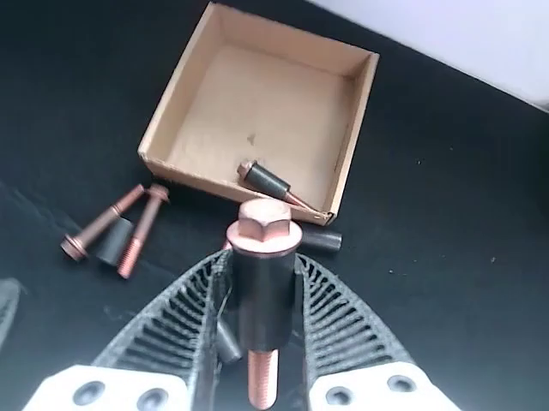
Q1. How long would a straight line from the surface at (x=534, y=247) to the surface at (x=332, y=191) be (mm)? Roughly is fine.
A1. About 183 millimeters.

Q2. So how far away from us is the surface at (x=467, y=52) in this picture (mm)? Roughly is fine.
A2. About 382 millimeters.

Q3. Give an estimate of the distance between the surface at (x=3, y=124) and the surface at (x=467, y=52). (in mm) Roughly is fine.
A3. About 434 millimeters.

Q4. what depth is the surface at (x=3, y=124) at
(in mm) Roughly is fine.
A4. About 336 millimeters.

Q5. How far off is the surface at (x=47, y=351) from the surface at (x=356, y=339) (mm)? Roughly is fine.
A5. About 275 millimeters.

